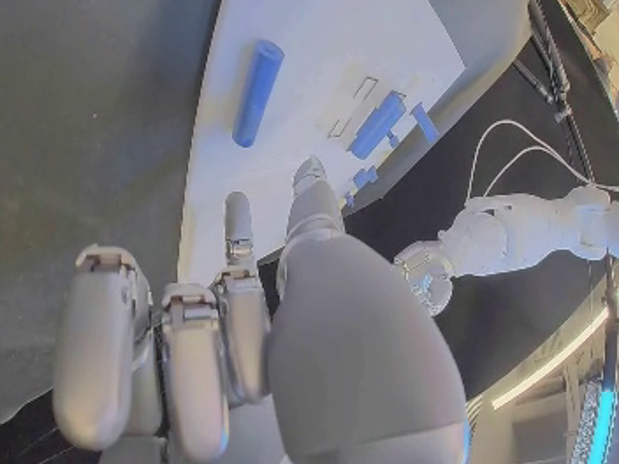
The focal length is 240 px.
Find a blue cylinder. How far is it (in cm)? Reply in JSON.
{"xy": [268, 57], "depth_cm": 9.3}
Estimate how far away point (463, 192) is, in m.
0.65
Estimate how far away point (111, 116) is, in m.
0.08
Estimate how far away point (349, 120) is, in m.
0.19
